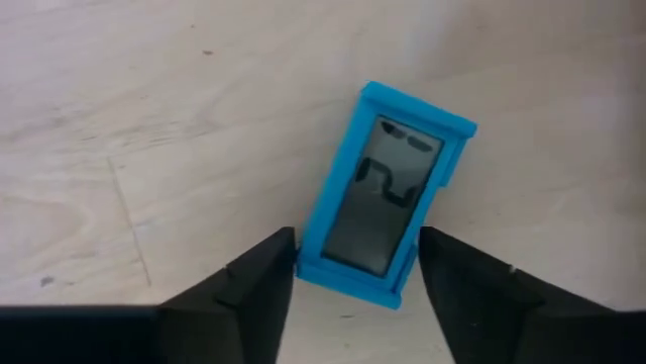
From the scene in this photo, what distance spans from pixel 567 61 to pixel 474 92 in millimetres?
32

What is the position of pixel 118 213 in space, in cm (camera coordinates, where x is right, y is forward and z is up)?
(-7.3, 11.6, -1.1)

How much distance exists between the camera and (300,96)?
11.0cm

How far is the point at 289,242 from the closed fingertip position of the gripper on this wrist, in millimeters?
26

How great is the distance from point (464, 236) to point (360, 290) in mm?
45

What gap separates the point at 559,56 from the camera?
0.107m

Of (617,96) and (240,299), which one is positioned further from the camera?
(617,96)

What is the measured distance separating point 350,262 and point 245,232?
0.040m

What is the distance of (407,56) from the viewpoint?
0.353 ft

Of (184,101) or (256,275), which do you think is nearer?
(256,275)

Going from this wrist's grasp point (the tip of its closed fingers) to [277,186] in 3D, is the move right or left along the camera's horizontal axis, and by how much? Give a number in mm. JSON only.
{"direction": "left", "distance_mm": 27}

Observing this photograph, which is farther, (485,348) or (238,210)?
(238,210)

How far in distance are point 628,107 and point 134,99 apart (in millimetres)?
167

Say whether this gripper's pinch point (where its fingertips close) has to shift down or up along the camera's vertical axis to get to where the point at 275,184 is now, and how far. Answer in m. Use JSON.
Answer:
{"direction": "up", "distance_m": 0.018}

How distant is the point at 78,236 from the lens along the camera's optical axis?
0.117 m

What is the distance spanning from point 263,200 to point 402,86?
6.1cm

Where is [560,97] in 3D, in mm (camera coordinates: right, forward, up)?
(79, 109, 29)

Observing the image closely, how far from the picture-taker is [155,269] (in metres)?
0.119

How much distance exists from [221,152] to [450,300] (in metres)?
0.084

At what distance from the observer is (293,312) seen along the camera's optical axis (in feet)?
0.398

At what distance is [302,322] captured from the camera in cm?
12.2

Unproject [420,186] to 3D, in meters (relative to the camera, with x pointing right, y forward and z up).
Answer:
(0.028, 0.098, -0.001)

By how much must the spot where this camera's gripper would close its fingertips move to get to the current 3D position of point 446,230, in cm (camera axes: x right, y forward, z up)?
(3.2, 0.7, 0.2)

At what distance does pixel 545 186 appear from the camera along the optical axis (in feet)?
0.374

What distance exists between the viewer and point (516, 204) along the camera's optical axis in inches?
4.53
